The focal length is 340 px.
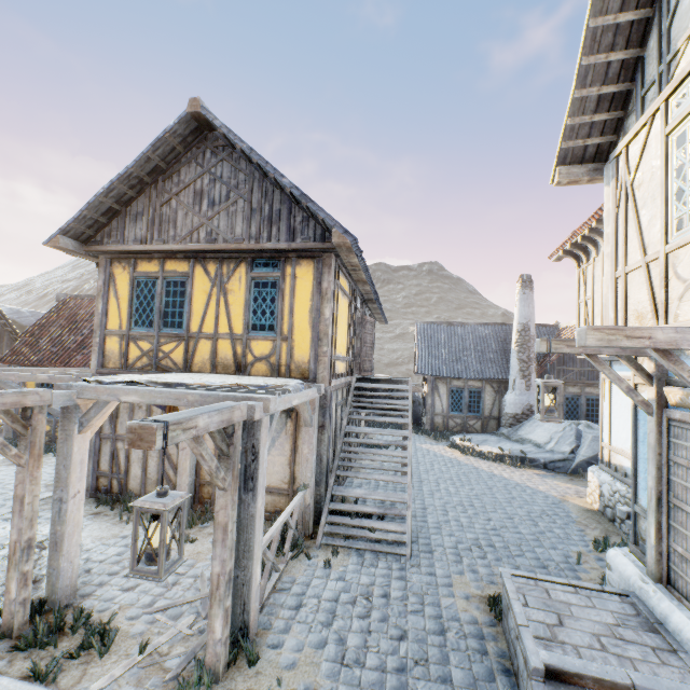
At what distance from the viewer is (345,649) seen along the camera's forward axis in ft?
13.9

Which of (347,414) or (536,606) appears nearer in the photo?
(536,606)

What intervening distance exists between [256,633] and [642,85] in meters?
9.37

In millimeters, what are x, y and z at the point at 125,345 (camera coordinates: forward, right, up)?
(8281, -5266, -13)

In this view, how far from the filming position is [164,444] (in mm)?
2639

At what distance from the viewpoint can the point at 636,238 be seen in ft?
15.6

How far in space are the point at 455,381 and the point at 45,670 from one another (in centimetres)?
1673

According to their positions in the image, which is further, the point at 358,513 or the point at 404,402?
the point at 404,402

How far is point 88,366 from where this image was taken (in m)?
11.6

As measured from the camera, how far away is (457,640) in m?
4.46

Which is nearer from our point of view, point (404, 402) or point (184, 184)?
point (184, 184)

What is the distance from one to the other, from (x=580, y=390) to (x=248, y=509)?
56.0 feet

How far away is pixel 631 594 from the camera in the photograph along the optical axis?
4.34 m

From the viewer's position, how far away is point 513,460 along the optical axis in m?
12.6

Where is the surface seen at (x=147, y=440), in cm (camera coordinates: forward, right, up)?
(256, -147, -71)

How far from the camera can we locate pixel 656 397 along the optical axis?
4.34 metres

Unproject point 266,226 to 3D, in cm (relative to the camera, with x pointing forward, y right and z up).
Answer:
(761, -172, 261)

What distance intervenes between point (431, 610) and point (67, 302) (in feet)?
55.2

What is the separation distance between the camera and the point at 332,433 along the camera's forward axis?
318 inches

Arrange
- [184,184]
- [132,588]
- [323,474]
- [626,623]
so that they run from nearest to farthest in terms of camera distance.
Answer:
[626,623], [132,588], [323,474], [184,184]

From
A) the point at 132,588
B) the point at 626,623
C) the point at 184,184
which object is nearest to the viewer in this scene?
the point at 626,623

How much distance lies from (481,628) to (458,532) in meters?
2.77

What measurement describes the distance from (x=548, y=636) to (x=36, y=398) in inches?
255
